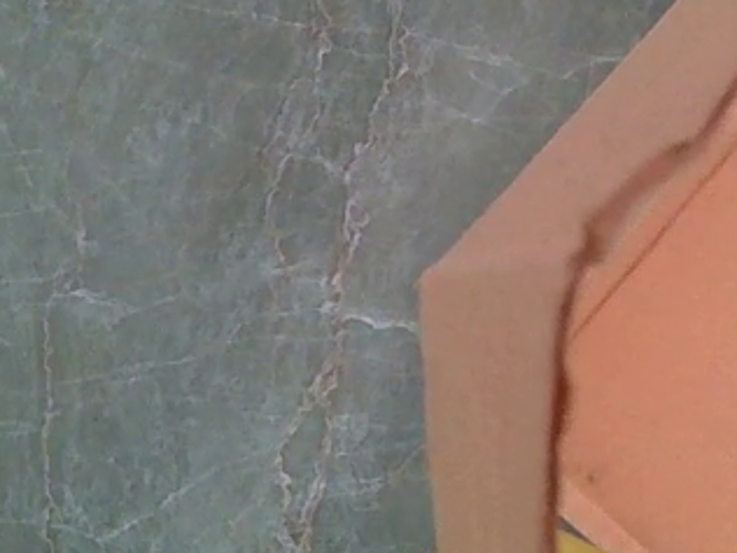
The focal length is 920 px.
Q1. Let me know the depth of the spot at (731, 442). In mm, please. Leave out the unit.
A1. 199

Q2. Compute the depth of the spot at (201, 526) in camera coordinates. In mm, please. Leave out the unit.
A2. 209

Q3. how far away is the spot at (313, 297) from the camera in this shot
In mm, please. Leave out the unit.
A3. 215

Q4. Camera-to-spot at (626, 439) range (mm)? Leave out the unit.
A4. 203

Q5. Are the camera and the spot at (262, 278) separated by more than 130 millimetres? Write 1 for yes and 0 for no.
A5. 1

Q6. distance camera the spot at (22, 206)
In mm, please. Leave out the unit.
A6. 223

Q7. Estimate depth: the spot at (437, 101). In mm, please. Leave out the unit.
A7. 221

